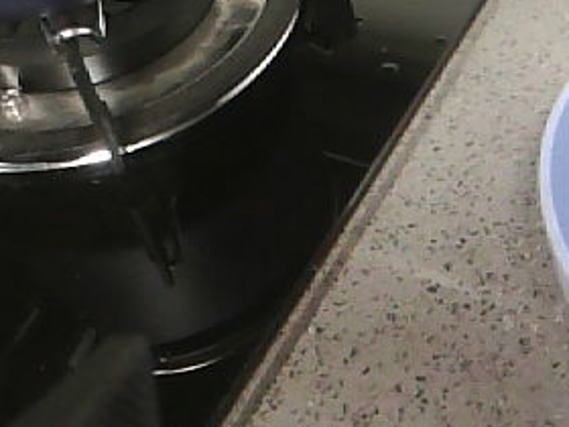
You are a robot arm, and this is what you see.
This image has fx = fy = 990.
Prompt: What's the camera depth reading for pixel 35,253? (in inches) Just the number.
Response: 13.5

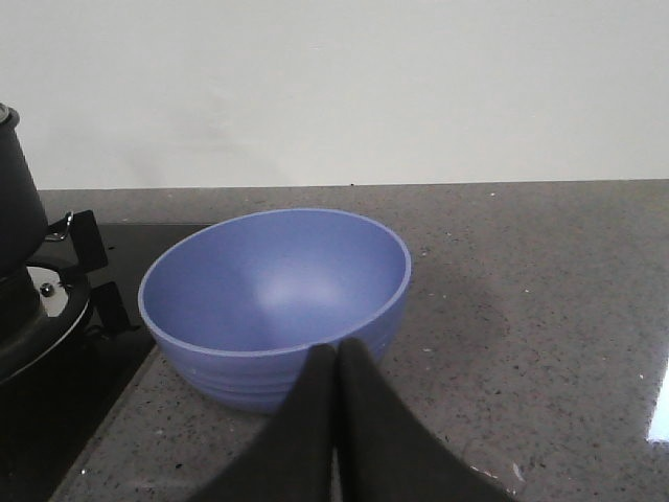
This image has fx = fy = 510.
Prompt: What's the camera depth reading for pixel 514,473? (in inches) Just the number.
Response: 9.7

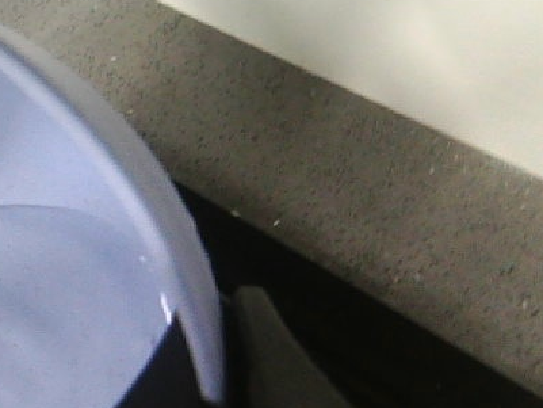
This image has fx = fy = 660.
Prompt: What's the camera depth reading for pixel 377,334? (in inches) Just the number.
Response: 13.4

